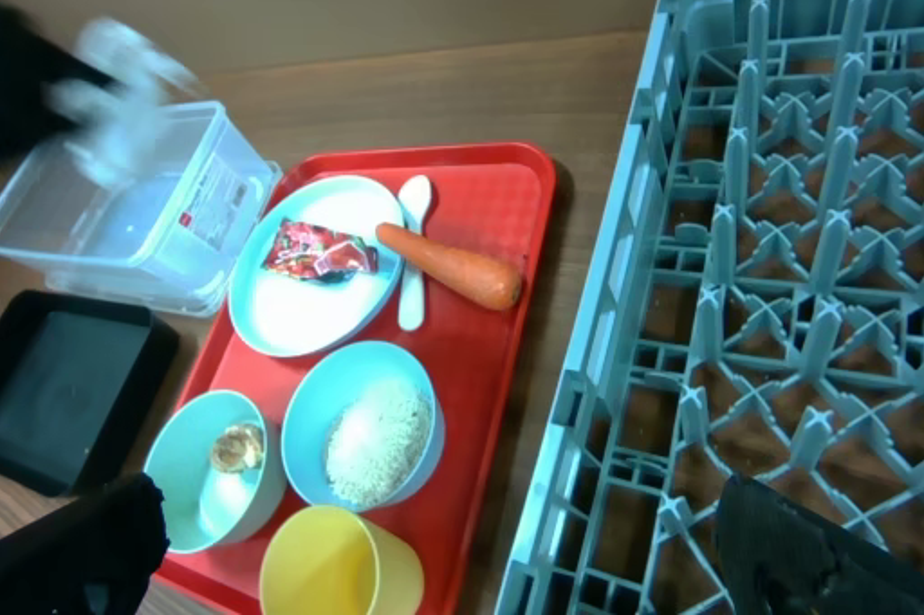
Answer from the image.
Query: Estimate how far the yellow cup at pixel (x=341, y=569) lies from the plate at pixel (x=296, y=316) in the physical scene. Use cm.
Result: 23
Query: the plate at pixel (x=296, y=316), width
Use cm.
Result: 18
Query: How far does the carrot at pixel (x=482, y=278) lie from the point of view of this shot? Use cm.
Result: 42
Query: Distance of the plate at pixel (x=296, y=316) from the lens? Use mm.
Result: 524
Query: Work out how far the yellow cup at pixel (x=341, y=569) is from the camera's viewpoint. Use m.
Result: 0.36
